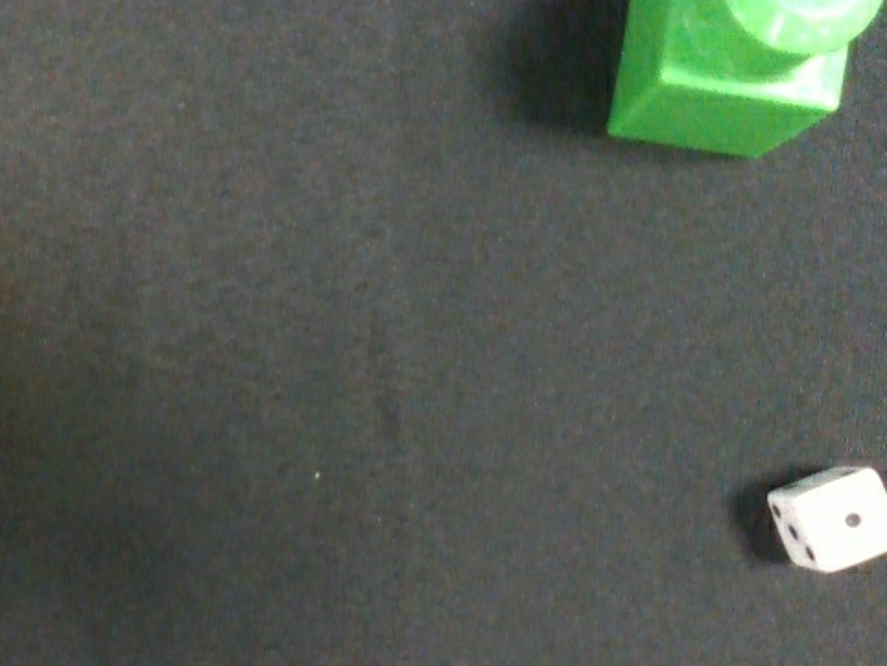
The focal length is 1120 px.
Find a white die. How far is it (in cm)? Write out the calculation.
Location: (832, 513)
Edge pixels: (819, 473), (852, 565)
Apparent size = sqrt((852 - 819)^2 + (565 - 473)^2) = 98 px
Real size: about 1.9 cm
Distance = focal length * real size / apparent size = 1120 * 1.9 / 98 = 21.7 cm
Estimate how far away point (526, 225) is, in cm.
23.1
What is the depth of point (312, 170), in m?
0.232
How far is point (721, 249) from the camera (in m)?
0.230
